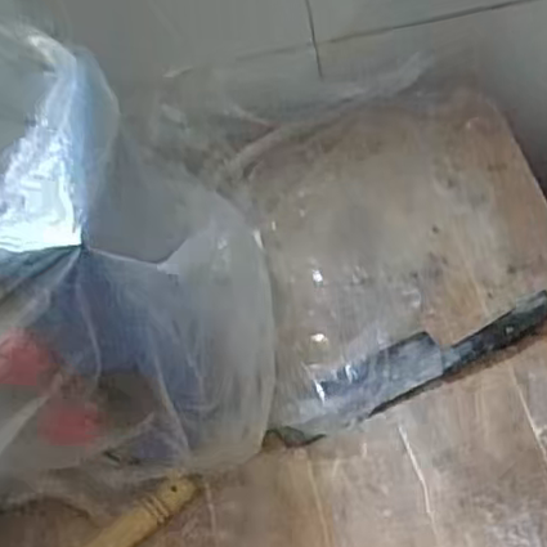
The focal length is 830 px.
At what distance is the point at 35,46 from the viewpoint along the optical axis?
24.11 inches

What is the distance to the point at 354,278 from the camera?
76.2 cm

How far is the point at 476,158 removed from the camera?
0.817m

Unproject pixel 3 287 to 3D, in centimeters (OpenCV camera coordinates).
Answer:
(-14.7, 1.0, 49.1)

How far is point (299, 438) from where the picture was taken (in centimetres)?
65.3

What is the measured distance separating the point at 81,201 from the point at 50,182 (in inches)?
0.85

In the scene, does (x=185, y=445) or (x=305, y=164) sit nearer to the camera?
(x=185, y=445)

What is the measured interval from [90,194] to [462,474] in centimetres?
33.3

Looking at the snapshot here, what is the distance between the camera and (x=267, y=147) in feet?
2.849

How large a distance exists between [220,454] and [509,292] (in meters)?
0.282

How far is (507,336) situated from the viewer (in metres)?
0.672

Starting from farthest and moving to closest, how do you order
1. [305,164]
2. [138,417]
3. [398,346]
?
[305,164]
[398,346]
[138,417]

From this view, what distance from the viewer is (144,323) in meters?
0.542

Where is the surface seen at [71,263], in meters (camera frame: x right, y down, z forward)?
(-0.109, -0.004, 0.487)

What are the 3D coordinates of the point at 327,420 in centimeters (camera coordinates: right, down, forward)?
(4.3, 11.7, 65.5)

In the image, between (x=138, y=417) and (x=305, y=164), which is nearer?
(x=138, y=417)

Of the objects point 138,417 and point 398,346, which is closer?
point 138,417

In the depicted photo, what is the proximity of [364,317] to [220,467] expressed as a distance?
185 mm

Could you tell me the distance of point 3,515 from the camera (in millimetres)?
641

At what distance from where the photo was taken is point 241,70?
2.984 ft

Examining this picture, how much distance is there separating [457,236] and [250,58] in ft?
0.992

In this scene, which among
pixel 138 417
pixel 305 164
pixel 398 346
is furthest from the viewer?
pixel 305 164

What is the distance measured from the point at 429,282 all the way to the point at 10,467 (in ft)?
1.223
